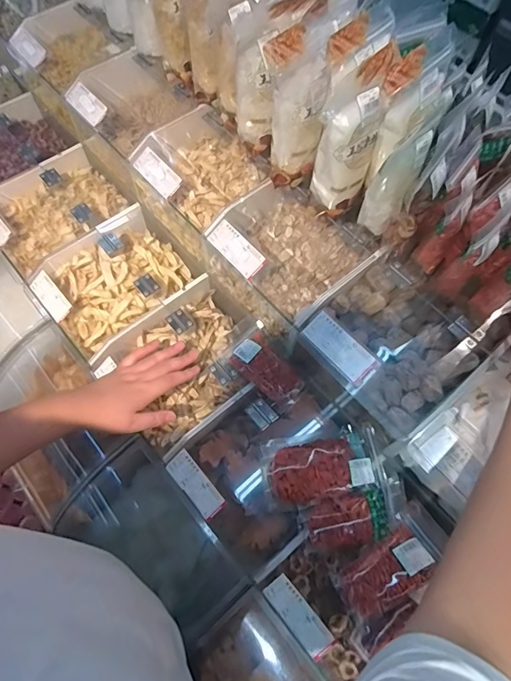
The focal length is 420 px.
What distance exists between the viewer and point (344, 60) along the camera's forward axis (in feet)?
1.568

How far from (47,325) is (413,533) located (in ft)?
2.556

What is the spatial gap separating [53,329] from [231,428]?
495 millimetres

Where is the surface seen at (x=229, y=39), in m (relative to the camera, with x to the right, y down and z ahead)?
(-0.035, -0.406, 0.565)

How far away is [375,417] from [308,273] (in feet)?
0.837

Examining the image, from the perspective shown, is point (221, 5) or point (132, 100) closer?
point (221, 5)

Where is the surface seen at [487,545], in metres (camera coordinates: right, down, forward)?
(0.195, 0.173, 0.352)

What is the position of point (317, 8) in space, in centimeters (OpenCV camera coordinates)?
(7.1, -38.3, 48.3)

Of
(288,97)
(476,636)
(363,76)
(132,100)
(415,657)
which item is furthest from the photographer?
(132,100)

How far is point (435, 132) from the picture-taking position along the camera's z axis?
0.473m

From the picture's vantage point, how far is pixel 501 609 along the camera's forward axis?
323 mm

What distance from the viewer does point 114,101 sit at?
2.621 feet

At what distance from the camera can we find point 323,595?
0.534 metres

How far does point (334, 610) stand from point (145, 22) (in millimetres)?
931

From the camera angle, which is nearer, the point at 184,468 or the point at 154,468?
the point at 184,468

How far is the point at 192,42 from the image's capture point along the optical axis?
62.8 centimetres

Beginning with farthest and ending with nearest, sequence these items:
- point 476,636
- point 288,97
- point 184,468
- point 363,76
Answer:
point 184,468 → point 288,97 → point 363,76 → point 476,636

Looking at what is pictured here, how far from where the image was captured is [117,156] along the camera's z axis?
32.23 inches

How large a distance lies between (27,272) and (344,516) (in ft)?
2.193

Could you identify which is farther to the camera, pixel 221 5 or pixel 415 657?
pixel 221 5

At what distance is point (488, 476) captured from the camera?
0.383 m

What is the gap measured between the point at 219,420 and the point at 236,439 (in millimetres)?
38

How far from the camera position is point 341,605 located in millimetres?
526
